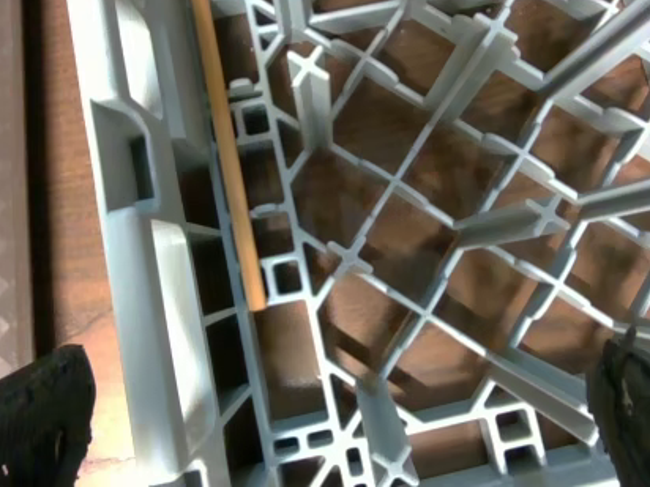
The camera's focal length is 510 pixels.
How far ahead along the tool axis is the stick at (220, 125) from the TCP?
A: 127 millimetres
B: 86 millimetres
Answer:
A
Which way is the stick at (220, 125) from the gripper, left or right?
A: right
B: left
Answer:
B
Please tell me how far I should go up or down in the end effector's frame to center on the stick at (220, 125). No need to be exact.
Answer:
14 millimetres up
